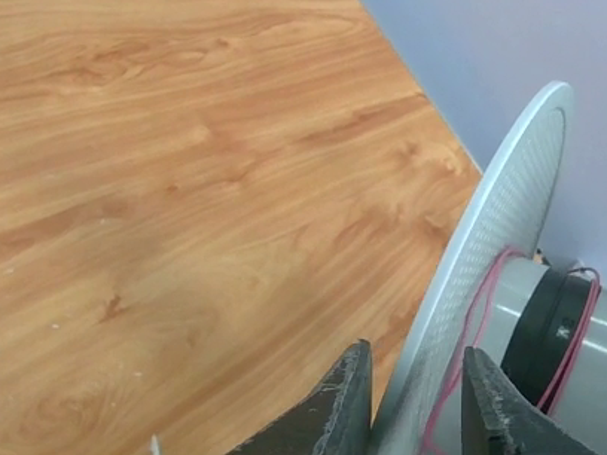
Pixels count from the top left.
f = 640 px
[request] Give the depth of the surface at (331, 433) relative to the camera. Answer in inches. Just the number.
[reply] 3.6
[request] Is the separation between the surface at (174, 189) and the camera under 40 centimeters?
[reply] No
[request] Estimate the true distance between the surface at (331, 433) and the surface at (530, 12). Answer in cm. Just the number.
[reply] 79.1
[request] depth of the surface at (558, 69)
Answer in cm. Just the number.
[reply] 77.3
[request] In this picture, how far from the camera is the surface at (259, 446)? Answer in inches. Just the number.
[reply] 3.5
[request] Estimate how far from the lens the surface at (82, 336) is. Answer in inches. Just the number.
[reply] 16.0
